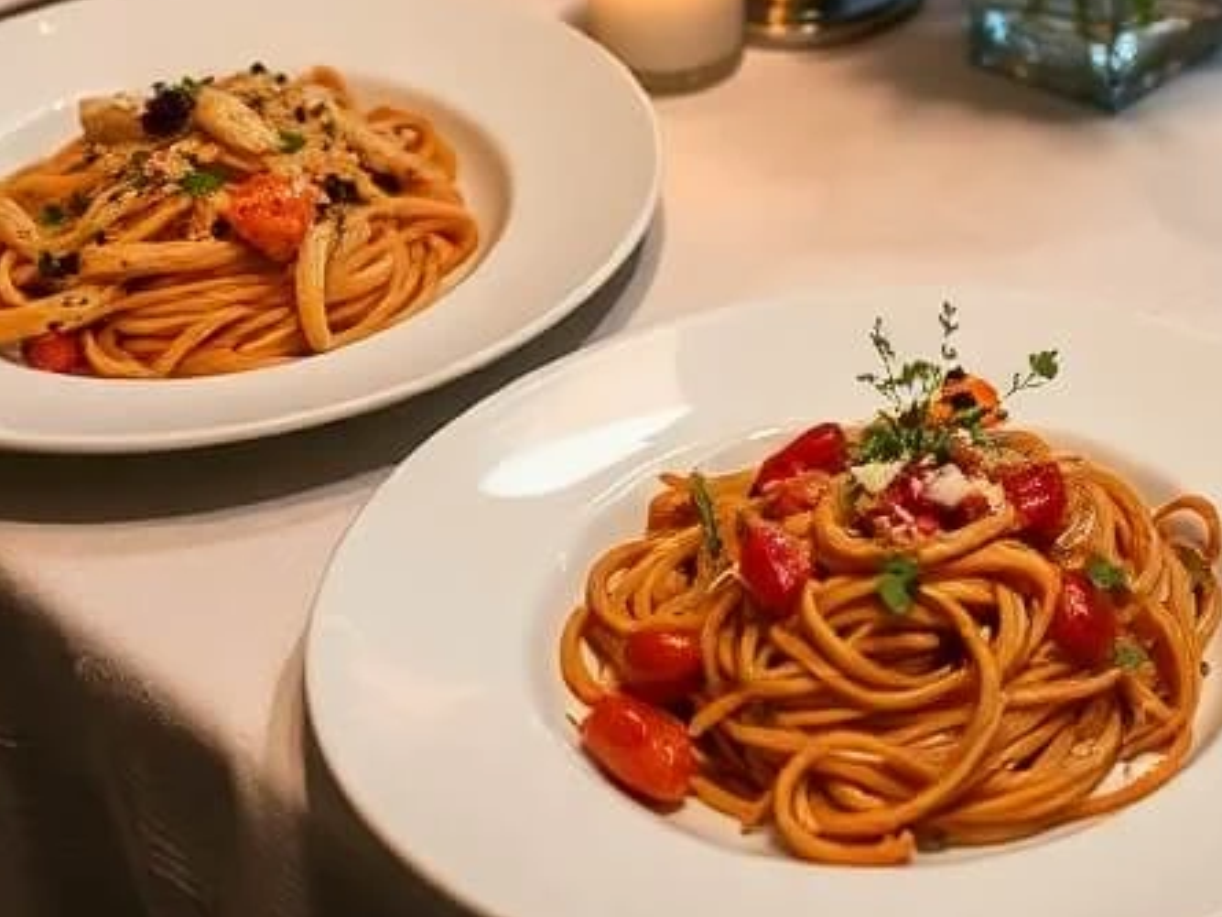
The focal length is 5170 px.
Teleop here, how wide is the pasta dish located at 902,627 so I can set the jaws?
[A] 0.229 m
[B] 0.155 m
[B] 0.155 m
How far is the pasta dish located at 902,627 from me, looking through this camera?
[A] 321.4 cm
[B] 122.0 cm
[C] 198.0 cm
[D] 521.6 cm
[B] 122.0 cm
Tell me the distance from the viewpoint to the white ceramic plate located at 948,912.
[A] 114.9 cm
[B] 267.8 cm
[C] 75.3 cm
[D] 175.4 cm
[A] 114.9 cm
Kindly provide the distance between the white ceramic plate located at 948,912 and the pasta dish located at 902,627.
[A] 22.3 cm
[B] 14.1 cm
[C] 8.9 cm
[C] 8.9 cm
